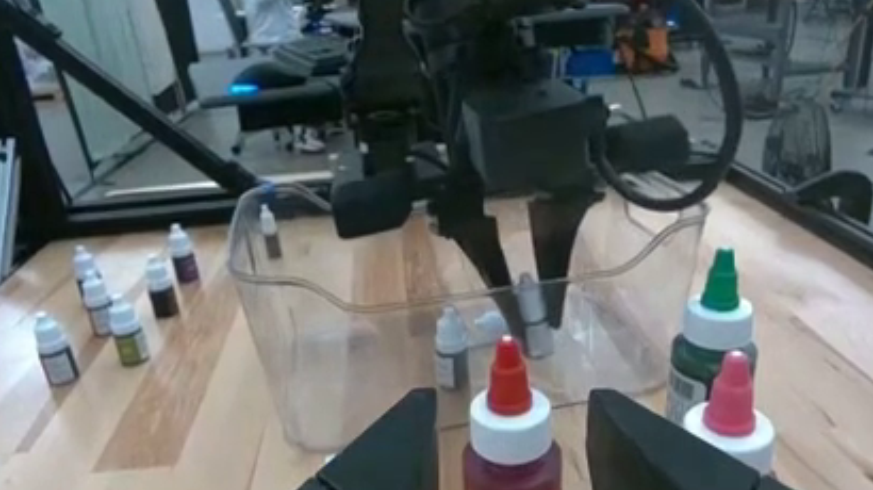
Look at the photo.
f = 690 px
Query: For the fingertips to meet the red-capped bottle at pixel 514,459, what sideways, vertical and forward/back shift is required?
(A) 1.1 cm to the right, 7.2 cm up and 9.4 cm forward
(B) 1.1 cm to the right, 7.2 cm down and 9.4 cm forward
Result: B
Query: What distance lies between the green bottle at pixel 716,324 and the tips of the gripper?
(A) 20.1 cm
(B) 12.5 cm
Result: A
